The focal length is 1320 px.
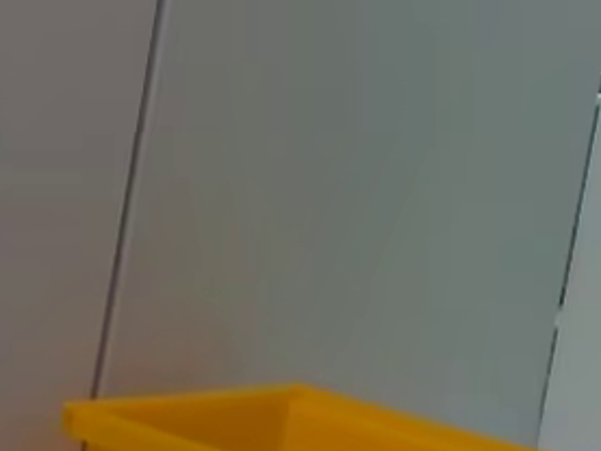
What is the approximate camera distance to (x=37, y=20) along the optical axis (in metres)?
0.470

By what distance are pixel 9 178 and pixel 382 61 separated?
229 mm

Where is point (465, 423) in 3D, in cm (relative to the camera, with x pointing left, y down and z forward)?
(-9.6, 11.7, 76.9)

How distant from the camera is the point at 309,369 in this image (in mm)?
631

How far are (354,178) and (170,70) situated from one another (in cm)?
14.0

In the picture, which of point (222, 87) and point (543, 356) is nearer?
point (222, 87)

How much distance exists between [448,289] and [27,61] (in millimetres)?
325

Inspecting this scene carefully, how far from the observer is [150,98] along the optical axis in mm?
519

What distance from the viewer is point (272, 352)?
605 millimetres

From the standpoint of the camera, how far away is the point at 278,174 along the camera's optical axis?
58.9 centimetres

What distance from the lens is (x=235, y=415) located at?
21.39 inches

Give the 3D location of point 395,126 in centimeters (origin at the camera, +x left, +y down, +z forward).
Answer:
(-4.8, -4.9, 65.9)

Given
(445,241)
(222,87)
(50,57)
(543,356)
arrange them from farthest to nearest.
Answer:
1. (543,356)
2. (445,241)
3. (222,87)
4. (50,57)

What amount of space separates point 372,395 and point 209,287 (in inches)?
5.96

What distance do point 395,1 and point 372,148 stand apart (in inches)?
2.85

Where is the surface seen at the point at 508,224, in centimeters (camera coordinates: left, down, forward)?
(-12.3, -0.1, 77.3)

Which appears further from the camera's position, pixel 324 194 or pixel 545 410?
pixel 545 410

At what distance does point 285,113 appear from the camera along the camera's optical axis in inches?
23.08

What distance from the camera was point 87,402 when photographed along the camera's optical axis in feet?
1.577

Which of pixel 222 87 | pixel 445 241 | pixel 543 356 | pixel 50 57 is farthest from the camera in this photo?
pixel 543 356

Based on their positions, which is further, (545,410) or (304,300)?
(545,410)

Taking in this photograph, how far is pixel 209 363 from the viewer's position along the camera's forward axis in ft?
1.873

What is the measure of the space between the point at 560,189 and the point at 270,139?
0.301 metres
